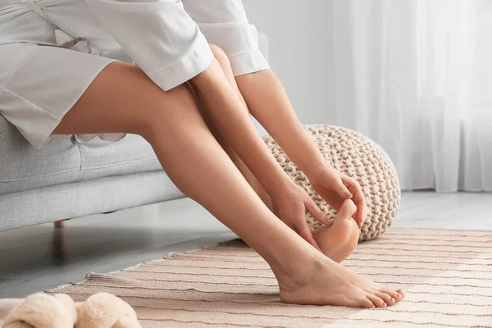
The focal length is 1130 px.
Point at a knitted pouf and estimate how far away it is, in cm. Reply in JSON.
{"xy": [354, 166], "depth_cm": 349.4}
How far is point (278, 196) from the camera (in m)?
2.720
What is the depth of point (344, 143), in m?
3.555
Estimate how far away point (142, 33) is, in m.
2.573
